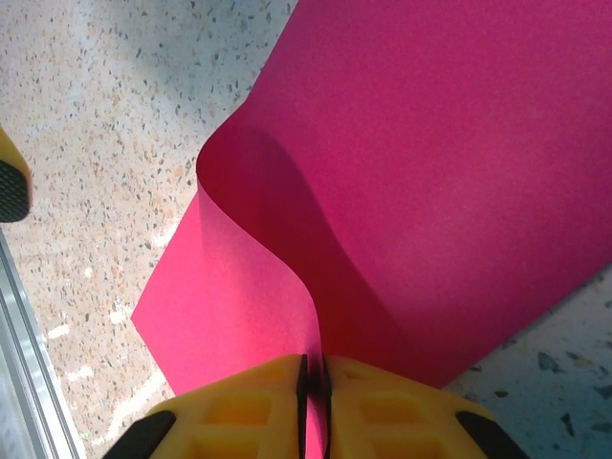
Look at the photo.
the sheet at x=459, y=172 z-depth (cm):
8
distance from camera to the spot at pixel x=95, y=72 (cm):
17
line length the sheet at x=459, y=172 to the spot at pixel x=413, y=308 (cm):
3
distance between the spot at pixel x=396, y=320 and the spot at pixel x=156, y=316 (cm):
11
